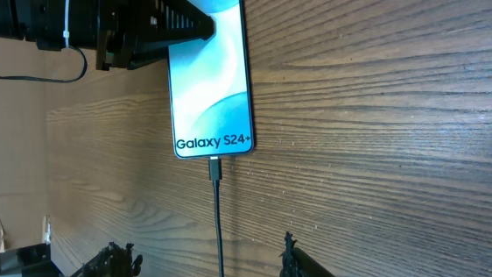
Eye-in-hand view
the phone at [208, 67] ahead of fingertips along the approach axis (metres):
0.22
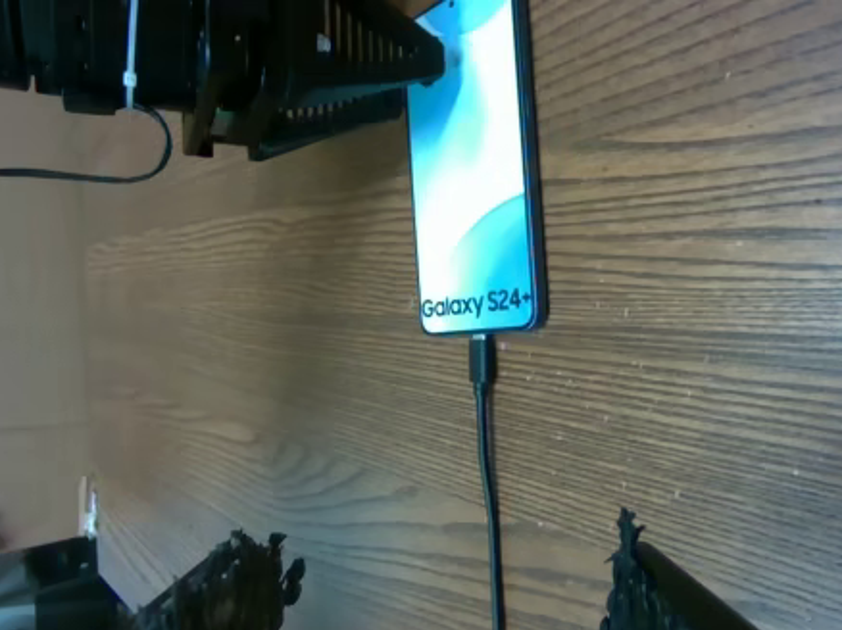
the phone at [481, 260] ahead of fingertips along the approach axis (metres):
0.20
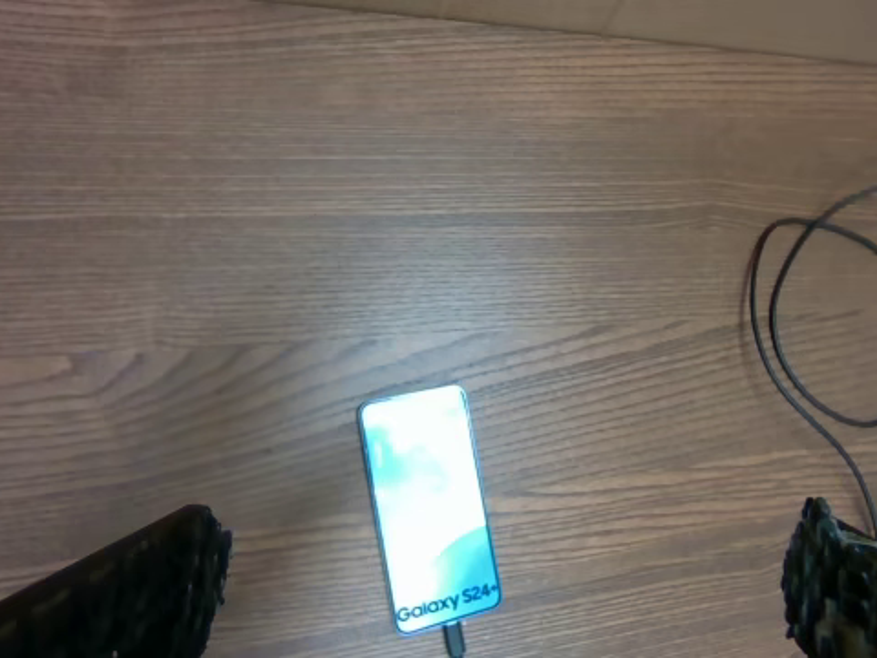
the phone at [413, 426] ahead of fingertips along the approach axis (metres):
0.27
